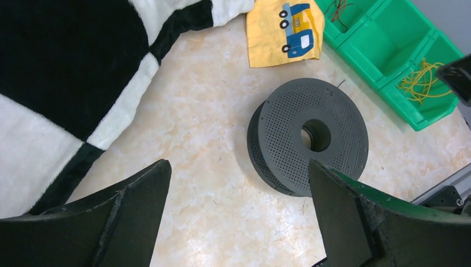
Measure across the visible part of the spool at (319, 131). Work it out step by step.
Real size ≈ 20.6 cm
Opposite edges: (250, 157), (361, 116)
Apparent size = √((361 - 250)² + (157 - 116)²) = 118 px
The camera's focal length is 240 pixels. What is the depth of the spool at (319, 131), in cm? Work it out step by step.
Distance from the camera = focal length · real size / apparent size = 240 · 20.6 / 118 = 41.9 cm
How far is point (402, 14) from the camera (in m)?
0.516
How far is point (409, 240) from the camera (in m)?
0.060
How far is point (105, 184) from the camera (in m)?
0.361
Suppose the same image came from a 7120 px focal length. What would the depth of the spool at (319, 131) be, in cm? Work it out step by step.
Distance from the camera = focal length · real size / apparent size = 7120 · 20.6 / 118 = 1243.0 cm
